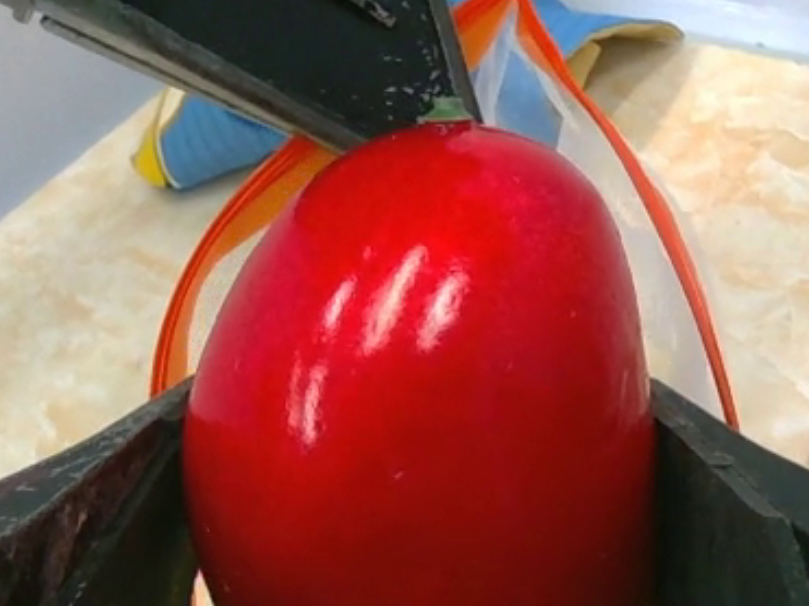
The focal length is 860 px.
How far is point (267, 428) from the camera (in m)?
0.101
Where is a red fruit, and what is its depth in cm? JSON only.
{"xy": [417, 456], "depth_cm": 9.8}
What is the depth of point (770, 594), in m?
0.089
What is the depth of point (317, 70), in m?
0.139
